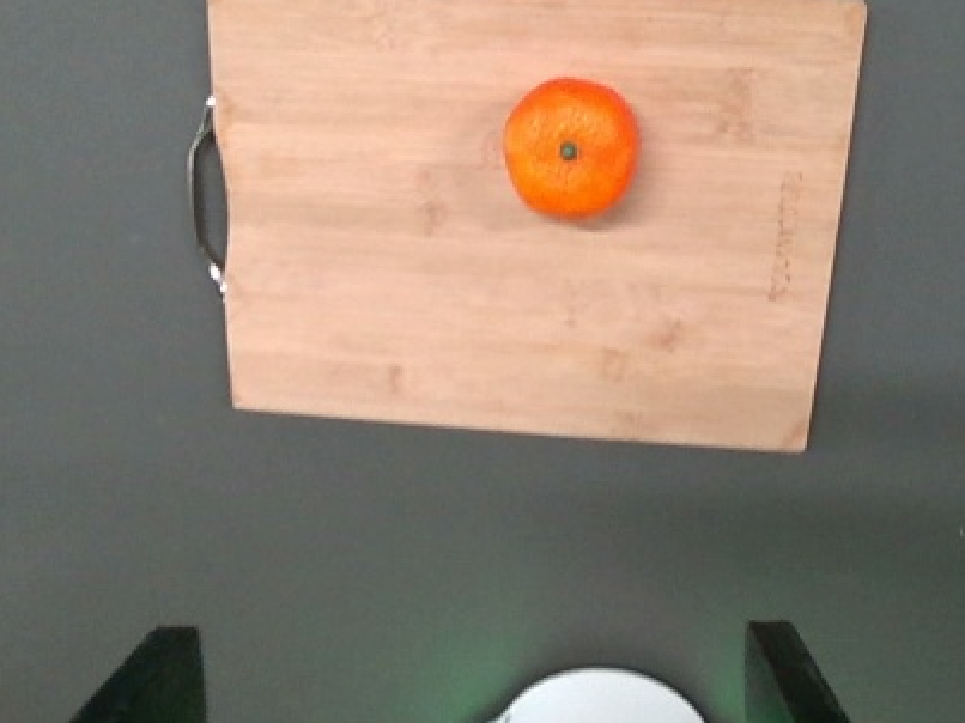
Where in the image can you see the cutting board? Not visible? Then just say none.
column 458, row 300
